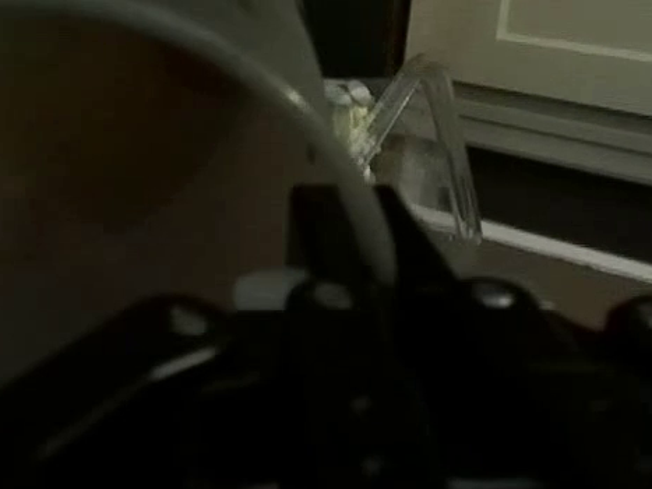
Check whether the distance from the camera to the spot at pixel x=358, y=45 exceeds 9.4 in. Yes
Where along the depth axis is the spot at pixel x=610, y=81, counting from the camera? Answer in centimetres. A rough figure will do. Approximately 197 cm.
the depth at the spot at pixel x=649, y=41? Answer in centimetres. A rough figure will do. Around 192 cm.
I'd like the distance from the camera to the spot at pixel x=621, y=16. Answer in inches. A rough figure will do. The camera is 76 in from the spot at pixel x=621, y=16.
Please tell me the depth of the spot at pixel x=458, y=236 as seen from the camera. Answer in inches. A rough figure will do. It's 24 in away.
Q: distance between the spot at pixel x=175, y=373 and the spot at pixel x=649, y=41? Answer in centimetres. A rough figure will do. My estimate is 194 cm.
